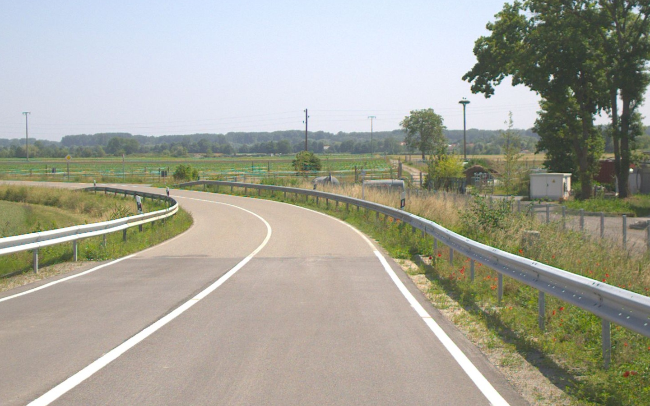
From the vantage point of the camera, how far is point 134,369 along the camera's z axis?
13192mm

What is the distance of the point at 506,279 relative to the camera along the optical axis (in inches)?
923

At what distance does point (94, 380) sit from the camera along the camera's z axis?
1233 centimetres

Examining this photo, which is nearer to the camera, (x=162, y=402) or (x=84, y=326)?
(x=162, y=402)

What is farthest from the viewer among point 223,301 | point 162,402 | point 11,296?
point 11,296

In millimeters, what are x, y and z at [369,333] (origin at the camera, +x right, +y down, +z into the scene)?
(497, 1433, 17100)

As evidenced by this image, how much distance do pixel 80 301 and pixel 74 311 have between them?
190cm

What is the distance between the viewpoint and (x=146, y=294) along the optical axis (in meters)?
22.5

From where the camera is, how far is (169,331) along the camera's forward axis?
16634 millimetres

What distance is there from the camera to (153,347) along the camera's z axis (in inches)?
587

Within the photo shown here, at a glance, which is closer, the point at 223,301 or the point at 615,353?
the point at 615,353

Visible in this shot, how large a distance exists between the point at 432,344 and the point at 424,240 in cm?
1960

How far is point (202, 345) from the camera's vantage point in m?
15.3

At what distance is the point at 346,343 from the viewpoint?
15721 mm

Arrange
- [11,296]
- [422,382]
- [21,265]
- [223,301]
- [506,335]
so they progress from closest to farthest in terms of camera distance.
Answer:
1. [422,382]
2. [506,335]
3. [223,301]
4. [11,296]
5. [21,265]

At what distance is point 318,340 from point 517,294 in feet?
24.0

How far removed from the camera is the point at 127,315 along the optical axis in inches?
743

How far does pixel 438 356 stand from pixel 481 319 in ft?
14.2

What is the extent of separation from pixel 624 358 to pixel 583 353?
3167mm

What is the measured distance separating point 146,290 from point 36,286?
265cm

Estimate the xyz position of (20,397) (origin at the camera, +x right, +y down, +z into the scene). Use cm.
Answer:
(-224, 142, 1131)

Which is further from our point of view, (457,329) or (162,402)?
(457,329)

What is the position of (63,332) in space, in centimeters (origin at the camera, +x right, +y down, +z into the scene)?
(-285, 140, 1677)
